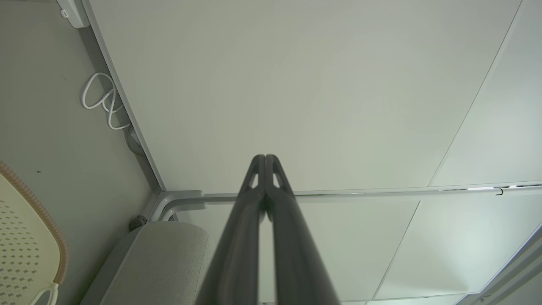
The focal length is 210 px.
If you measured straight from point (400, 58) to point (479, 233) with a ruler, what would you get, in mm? It comes to 1172 mm.
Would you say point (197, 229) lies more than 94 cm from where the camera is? No.
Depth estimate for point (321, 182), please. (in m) Approximately 0.904 m.
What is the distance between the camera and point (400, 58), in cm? About 62.5 cm from the camera.
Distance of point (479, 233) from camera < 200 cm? Yes.
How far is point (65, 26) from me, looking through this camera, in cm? Around 54.2 cm.
